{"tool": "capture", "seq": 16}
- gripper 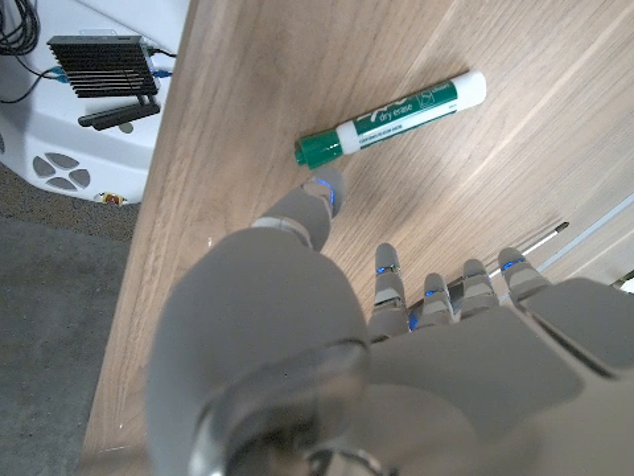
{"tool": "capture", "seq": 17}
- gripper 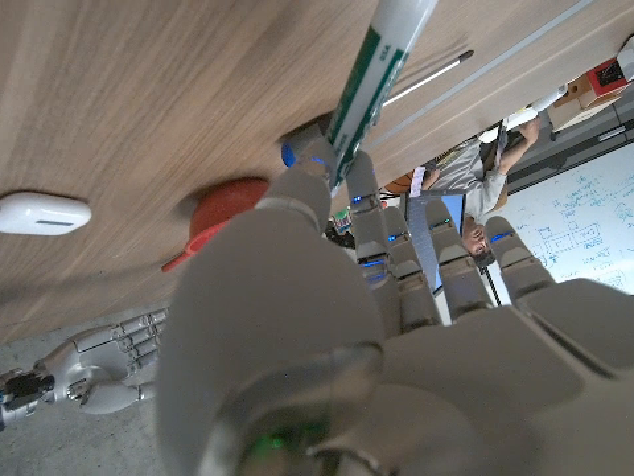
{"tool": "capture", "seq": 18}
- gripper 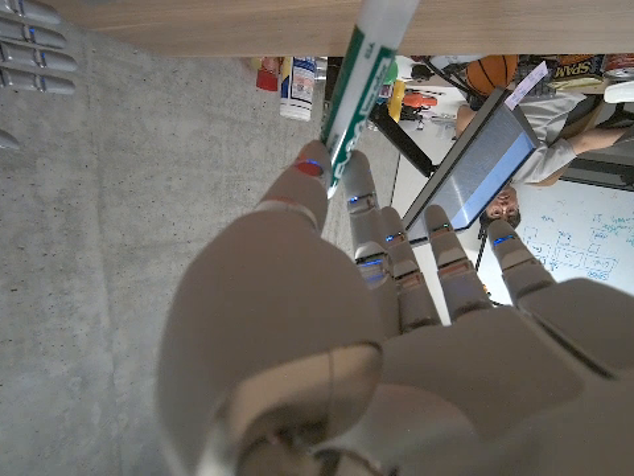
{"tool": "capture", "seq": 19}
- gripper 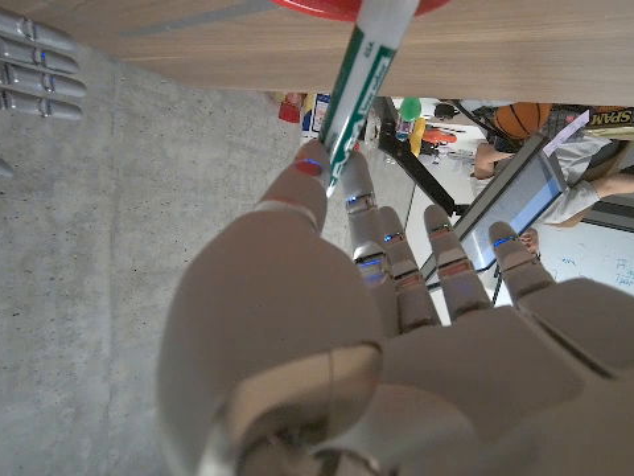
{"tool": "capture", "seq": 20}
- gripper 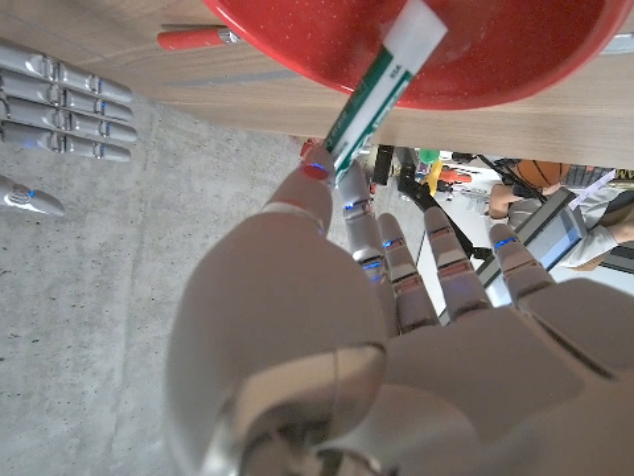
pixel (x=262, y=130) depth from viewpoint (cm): 77
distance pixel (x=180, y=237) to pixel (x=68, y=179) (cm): 27
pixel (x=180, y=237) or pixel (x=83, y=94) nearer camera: pixel (x=83, y=94)
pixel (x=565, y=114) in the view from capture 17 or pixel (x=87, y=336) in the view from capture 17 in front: pixel (x=87, y=336) in the view from capture 17
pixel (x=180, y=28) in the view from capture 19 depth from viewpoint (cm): 45
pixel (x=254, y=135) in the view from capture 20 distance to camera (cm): 102
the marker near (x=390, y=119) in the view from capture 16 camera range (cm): 17
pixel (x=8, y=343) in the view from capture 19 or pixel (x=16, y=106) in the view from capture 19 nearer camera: pixel (x=16, y=106) in the view from capture 19
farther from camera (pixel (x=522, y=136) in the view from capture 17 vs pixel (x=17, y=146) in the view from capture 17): pixel (x=522, y=136) in the view from capture 17
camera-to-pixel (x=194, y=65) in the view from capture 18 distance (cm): 98
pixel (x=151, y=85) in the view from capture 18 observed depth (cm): 90
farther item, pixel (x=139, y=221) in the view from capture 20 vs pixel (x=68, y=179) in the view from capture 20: pixel (x=139, y=221) in the view from capture 20
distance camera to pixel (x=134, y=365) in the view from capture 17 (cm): 52
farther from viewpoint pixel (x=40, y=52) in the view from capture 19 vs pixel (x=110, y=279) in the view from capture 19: pixel (x=110, y=279) in the view from capture 19
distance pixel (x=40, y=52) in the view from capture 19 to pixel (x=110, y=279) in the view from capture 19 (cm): 68
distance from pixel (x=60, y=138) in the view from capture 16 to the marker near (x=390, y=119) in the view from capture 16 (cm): 79
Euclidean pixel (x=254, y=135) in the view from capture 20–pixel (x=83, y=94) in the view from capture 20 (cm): 73
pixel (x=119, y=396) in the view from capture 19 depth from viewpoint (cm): 95
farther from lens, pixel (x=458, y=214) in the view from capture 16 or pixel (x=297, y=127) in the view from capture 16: pixel (x=458, y=214) in the view from capture 16
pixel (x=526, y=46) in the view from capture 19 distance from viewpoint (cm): 26
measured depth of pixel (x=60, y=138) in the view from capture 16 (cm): 70
